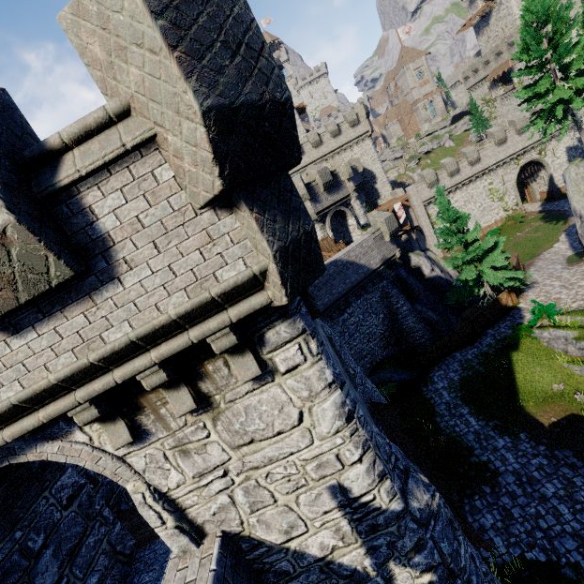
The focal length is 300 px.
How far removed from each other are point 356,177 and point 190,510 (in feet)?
142

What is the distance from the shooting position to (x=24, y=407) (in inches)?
143

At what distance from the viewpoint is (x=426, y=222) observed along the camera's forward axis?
133 feet

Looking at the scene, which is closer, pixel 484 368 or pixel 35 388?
pixel 35 388

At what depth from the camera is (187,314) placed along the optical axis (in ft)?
11.3

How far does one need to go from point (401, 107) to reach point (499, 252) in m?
73.2

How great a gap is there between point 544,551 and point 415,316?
15.8 m

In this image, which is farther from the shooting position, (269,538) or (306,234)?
(269,538)

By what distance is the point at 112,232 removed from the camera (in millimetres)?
3213

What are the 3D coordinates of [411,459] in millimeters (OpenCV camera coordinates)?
(3929, 5538, 9859)

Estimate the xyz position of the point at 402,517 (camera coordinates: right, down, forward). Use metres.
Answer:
(1.86, 3.79, 5.01)

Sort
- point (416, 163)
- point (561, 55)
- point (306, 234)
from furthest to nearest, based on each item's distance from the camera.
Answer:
point (416, 163), point (561, 55), point (306, 234)

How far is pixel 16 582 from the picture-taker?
5.01 meters

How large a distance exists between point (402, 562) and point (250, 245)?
5848 millimetres

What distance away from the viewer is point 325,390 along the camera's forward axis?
4365 millimetres

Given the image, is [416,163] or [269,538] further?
[416,163]

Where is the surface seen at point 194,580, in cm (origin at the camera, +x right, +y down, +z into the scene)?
(-135, 401, 417)

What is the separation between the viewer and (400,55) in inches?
2929

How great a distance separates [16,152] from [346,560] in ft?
24.0

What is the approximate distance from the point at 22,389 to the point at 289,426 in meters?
3.33

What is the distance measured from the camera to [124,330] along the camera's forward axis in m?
3.46

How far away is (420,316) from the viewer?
81.6ft

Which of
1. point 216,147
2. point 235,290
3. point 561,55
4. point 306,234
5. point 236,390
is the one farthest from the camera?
point 561,55
